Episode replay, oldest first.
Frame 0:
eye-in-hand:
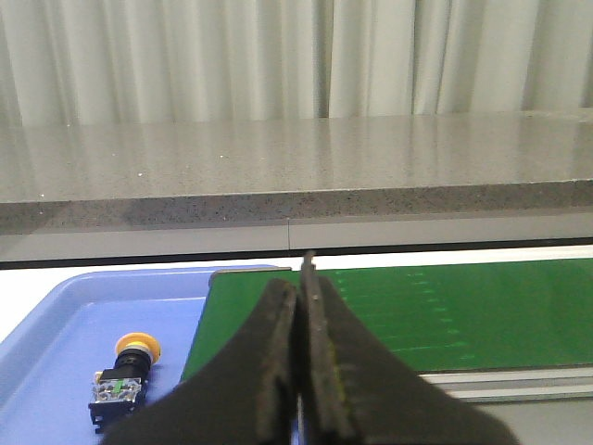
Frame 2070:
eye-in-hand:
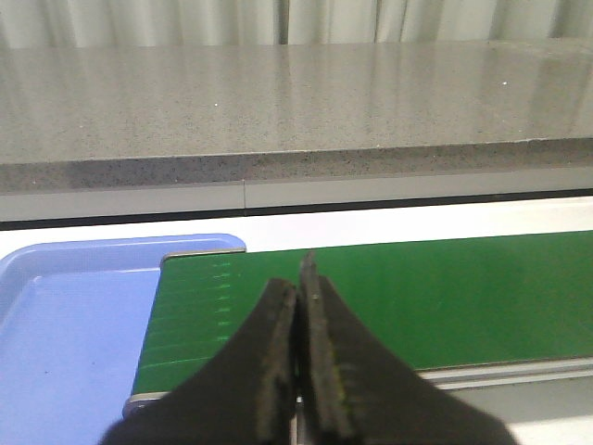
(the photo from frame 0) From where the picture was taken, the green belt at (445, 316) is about 36.0 cm away.
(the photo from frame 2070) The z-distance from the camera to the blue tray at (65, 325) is 44.1 cm.
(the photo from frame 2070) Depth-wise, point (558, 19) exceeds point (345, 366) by 109.4 cm.
